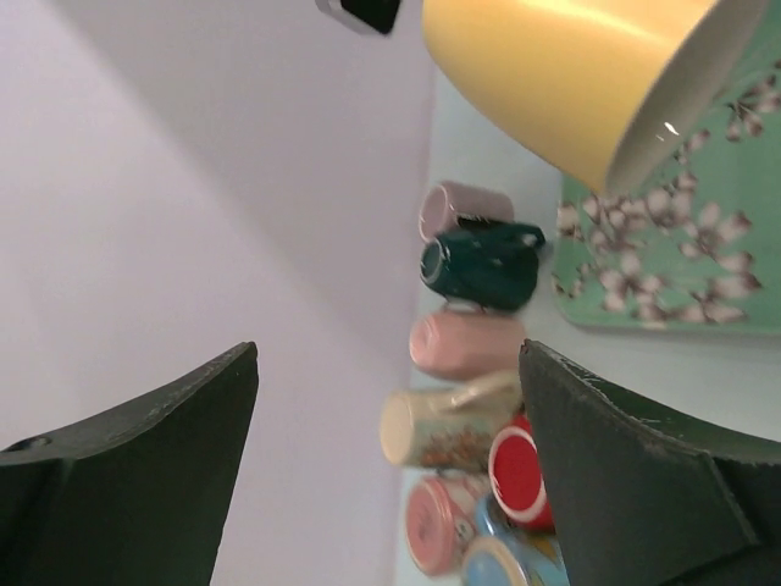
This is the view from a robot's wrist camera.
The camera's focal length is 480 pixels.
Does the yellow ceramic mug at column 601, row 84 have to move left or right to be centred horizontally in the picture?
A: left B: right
A
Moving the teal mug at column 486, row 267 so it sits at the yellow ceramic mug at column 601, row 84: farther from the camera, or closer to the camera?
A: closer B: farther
A
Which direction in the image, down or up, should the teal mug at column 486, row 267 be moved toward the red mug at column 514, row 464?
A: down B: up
A
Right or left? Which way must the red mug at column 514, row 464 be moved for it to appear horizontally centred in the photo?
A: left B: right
A
